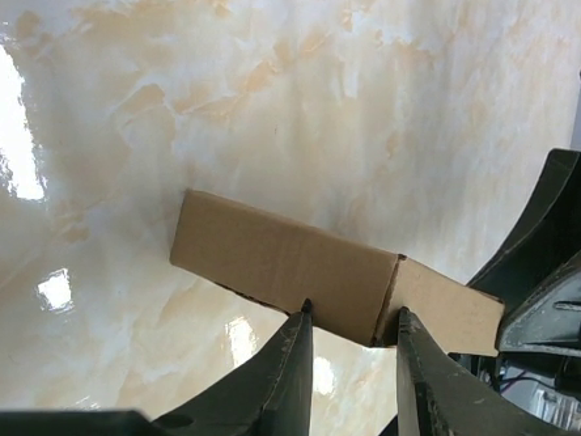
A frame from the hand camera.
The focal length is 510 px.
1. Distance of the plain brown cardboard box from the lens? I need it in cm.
Approx. 15.0 cm
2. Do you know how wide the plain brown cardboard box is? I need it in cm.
Approx. 2.5 cm
